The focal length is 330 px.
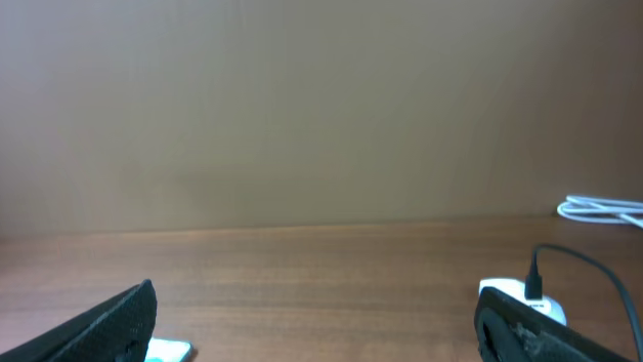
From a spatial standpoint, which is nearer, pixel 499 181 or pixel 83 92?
pixel 499 181

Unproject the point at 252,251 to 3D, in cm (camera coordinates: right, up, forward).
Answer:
(-12.5, -12.8, 59.8)

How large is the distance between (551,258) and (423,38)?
1.236 feet

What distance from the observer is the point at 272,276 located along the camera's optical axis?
520 millimetres

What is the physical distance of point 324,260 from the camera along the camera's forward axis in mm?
543

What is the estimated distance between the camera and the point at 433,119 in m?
0.561

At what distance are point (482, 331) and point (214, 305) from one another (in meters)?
0.450

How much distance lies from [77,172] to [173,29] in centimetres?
38.8

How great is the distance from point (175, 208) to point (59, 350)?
687 mm

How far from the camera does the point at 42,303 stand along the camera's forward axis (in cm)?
52.7

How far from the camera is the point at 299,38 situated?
54.1 centimetres

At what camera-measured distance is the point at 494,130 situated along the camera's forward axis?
55.4cm

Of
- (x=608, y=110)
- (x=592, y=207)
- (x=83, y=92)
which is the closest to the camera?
(x=608, y=110)

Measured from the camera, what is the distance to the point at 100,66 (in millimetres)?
602

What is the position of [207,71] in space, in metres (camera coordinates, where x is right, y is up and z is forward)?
(-0.201, 0.193, 0.580)

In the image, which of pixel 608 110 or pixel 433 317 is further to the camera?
pixel 608 110

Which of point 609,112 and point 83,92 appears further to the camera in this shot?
point 83,92

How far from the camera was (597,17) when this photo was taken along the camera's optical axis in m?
0.480

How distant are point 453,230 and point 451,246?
2.14 inches

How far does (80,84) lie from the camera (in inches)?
24.48

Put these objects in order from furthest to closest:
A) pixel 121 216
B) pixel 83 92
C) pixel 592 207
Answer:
pixel 121 216 > pixel 83 92 > pixel 592 207

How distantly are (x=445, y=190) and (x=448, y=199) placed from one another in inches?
0.75

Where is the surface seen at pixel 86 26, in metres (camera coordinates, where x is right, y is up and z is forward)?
(-0.418, 0.275, 0.577)
